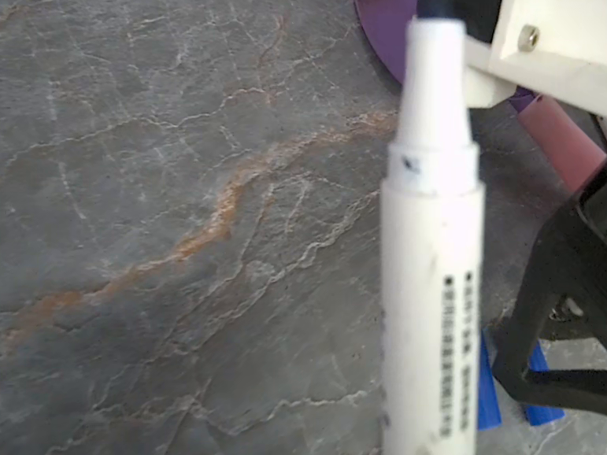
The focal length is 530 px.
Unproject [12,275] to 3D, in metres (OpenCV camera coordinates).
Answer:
(-0.090, 0.014, 0.196)

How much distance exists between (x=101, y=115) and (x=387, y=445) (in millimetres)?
180

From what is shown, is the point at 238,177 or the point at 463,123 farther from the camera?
the point at 238,177

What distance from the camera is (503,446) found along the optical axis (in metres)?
0.195

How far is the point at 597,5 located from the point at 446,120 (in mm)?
100

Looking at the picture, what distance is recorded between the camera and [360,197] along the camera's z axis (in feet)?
0.722

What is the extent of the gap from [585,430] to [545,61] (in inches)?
5.69

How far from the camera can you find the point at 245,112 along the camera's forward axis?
0.740ft

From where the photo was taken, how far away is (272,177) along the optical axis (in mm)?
218

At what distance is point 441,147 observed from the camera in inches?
2.37

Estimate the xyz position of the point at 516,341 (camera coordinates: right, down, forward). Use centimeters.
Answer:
(7.1, 3.5, 16.5)

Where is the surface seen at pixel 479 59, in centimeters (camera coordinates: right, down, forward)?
(5.2, -4.6, 14.6)

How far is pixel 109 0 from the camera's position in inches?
9.19

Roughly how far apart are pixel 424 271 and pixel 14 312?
0.545 ft

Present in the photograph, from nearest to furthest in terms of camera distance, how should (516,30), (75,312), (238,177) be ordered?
(516,30) < (75,312) < (238,177)

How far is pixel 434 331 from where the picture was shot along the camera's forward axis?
0.212 ft

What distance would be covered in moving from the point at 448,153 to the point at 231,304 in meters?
0.150

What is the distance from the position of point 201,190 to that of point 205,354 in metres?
0.057

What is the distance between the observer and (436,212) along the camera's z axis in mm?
61

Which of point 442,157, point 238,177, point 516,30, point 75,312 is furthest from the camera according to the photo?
point 238,177

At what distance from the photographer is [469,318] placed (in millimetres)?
65

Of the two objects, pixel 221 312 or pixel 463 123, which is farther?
pixel 221 312
